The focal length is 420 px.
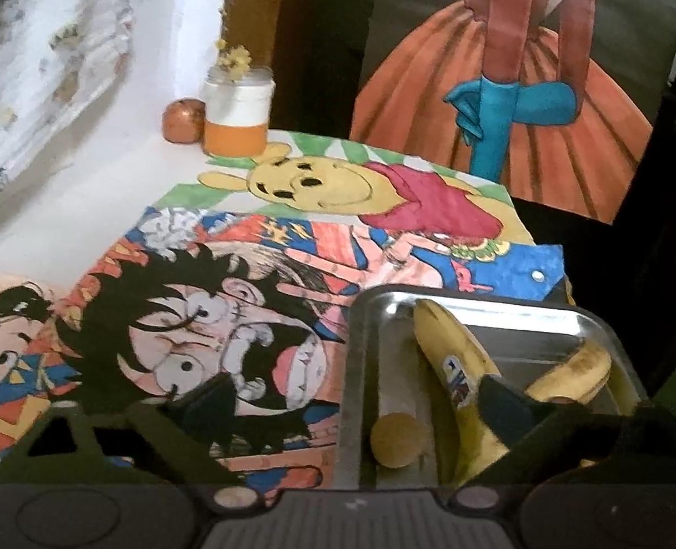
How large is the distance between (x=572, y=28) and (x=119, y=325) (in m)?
0.793

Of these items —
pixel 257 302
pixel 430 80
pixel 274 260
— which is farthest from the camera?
pixel 430 80

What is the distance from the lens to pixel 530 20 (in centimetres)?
56.3

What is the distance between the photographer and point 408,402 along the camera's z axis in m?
0.217

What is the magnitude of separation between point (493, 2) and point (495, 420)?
713 millimetres

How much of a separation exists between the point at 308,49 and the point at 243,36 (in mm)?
203

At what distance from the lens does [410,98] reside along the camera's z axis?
69.0 centimetres

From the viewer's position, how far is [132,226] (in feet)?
1.067

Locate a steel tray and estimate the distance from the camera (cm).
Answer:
(520,307), 28.2 cm

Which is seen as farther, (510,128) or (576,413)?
(510,128)

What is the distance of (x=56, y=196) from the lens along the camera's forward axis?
34.1 centimetres

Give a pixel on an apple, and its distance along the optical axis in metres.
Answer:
(182, 121), 0.469 metres

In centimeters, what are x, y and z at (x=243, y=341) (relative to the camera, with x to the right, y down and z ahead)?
(-5.7, 4.0, 24.1)

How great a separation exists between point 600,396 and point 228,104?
0.448 meters

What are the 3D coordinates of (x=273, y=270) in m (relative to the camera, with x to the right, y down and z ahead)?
(-0.048, -0.003, 0.303)

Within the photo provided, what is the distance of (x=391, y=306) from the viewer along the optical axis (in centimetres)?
27.8

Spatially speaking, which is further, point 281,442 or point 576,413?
point 281,442

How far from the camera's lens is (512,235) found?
404 mm

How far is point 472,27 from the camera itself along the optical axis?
59.4cm

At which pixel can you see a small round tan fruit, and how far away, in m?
(397, 441), 0.179 m
